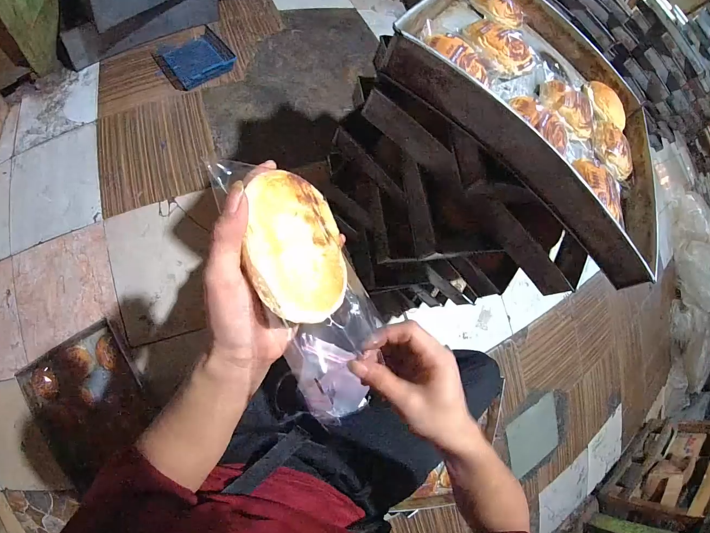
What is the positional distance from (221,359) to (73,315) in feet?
2.795

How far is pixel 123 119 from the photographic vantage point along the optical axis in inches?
32.48

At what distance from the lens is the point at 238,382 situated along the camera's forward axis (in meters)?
0.217

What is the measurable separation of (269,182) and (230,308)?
0.287 ft

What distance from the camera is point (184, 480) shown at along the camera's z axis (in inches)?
9.31

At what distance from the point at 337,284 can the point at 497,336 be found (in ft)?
3.296

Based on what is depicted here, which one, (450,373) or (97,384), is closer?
(450,373)

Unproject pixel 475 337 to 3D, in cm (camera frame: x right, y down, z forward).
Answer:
(40.7, 23.6, 104.9)

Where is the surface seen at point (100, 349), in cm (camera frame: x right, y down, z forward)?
(-66.4, 23.2, 67.4)

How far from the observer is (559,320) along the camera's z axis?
1.166 metres

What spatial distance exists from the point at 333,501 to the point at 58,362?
81.5 centimetres

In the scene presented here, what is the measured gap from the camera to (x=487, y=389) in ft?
1.734

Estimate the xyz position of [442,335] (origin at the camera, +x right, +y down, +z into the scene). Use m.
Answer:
(0.287, 0.222, 1.045)

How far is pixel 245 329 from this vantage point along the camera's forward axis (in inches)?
7.76

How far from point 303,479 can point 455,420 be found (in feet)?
0.771

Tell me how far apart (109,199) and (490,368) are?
106.9 centimetres

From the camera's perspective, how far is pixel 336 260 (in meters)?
0.244

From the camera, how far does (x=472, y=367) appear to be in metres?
0.550

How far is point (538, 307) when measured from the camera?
1.165m
